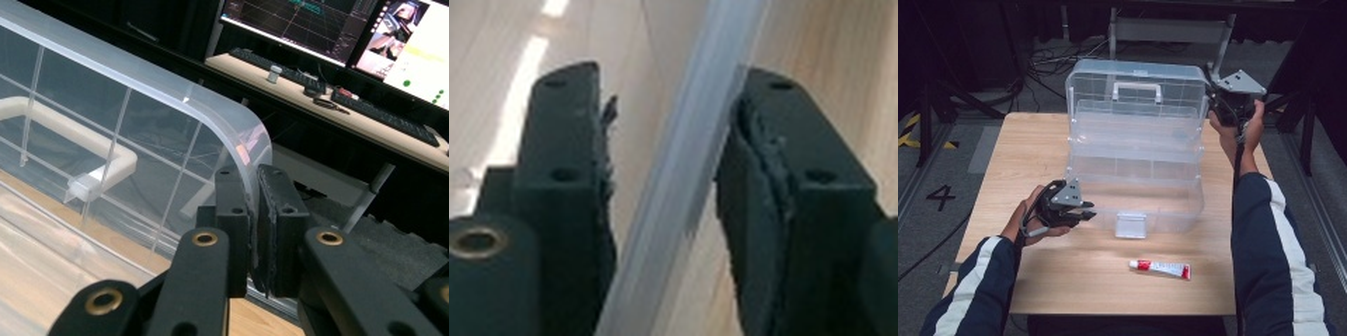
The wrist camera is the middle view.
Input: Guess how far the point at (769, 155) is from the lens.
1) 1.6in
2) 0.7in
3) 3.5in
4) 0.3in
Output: 3
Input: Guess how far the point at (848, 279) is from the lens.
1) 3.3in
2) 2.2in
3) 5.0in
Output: 1
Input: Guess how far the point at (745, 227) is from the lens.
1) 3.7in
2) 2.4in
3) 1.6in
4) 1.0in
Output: 1
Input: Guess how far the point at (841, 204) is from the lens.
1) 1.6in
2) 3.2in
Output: 2
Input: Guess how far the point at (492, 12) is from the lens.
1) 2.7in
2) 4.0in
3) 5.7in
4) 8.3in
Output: 4
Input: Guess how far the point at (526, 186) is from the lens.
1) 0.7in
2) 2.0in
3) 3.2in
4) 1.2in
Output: 3
